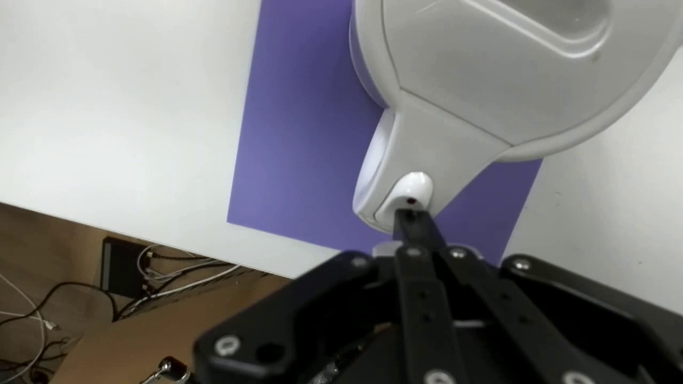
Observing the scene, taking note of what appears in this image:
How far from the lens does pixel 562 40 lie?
0.470 feet

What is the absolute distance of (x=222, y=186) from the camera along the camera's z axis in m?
0.357

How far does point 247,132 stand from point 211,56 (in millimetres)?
67

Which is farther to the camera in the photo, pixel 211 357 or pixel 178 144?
pixel 178 144

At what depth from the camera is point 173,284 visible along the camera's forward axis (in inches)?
48.24

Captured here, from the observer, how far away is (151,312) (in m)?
1.007

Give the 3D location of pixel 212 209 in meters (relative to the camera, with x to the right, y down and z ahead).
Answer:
(-0.122, 0.014, 0.364)

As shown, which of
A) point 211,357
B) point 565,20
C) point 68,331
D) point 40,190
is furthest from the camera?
point 68,331

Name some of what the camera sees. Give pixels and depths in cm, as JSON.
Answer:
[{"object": "white switch", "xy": [414, 186], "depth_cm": 17.2}, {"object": "kettle", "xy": [507, 80], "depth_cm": 15.0}]

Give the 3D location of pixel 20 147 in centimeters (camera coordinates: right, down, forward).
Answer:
(-29.3, -4.2, 35.6)

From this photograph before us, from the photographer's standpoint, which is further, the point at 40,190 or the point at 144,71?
the point at 40,190

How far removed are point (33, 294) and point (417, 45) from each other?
1580mm

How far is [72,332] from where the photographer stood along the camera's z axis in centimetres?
131.5

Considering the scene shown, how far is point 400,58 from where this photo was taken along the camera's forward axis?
0.491ft

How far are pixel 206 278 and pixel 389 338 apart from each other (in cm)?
121.8

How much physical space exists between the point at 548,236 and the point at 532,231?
16 millimetres

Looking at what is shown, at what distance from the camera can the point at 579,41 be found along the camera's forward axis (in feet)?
0.471

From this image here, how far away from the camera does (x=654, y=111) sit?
32.0 centimetres
